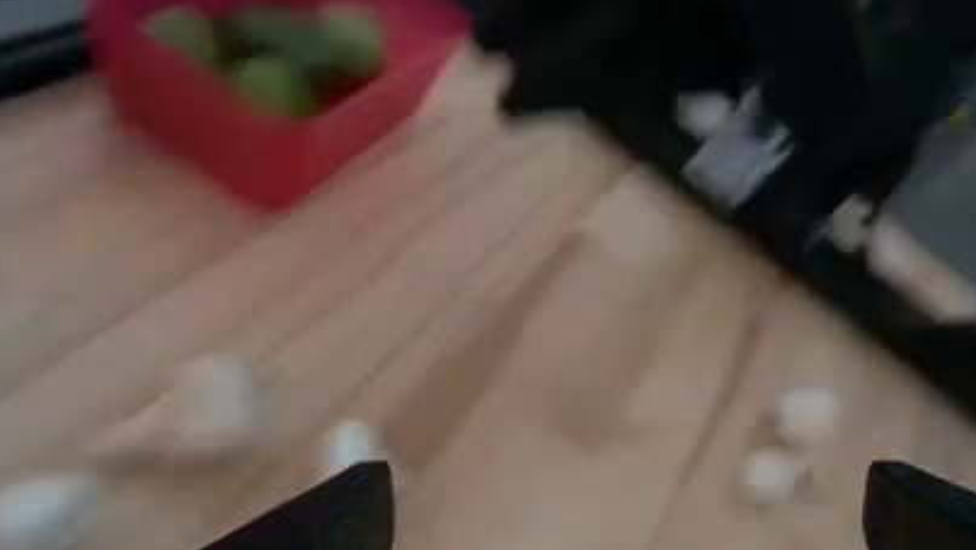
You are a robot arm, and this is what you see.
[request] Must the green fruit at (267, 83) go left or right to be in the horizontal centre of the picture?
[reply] right
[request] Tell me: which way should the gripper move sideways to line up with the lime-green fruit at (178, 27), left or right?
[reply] left
